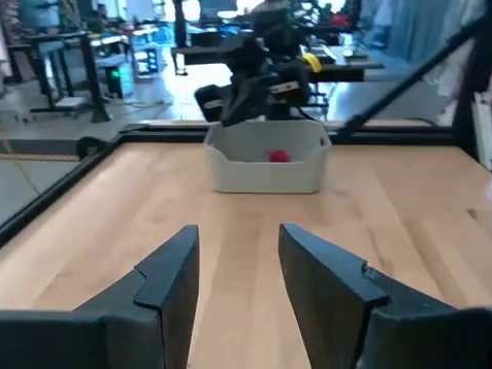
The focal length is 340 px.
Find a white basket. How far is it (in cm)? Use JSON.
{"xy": [239, 145], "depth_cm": 62.6}
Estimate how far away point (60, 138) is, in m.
3.599
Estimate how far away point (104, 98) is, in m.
4.723
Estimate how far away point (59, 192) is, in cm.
57.8
